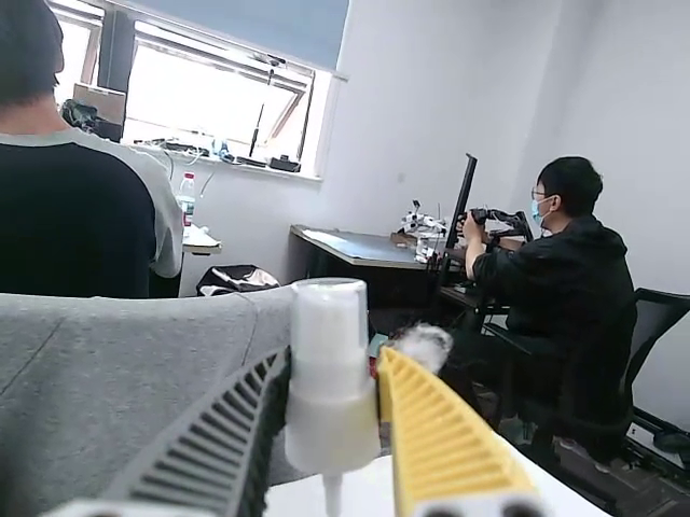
Comparing the office chair seen at <653, 323> with the desk seen at <350, 248>, the object at greater depth is the desk.
The estimated depth of pixel <515, 172> from the camera is 3.23 m.
The 3D distance between pixel <102, 31> and the office chair seen at <653, 323> comes to 2.54 m.
The distance between the lens and pixel <389, 27> is 2.71 m.
Pixel <418, 178> appears at a camera distance of 3.04 m.
The distance between the lens and pixel <291, 495> is 0.53 m.
The vector from pixel <431, 75> to the desk seen at <350, 248> has a length of 1.26 m.
The distance of pixel <291, 495> from pixel <389, 27> is about 2.69 m.
